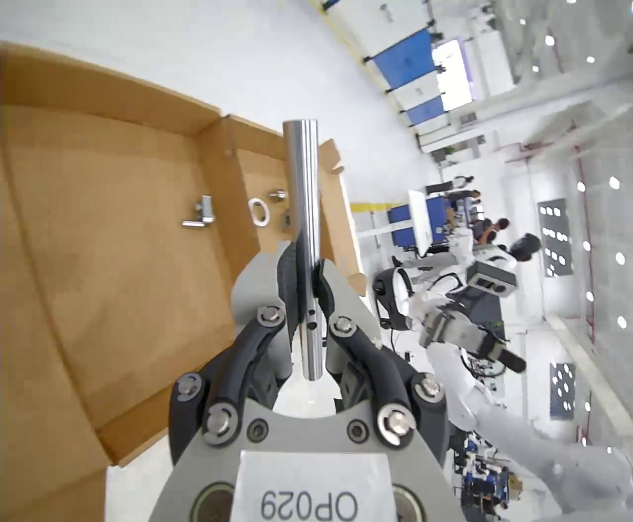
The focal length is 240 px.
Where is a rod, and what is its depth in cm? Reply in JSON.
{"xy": [299, 133], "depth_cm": 10.0}
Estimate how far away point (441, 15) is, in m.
4.22
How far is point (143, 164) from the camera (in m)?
0.27
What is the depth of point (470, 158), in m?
6.06
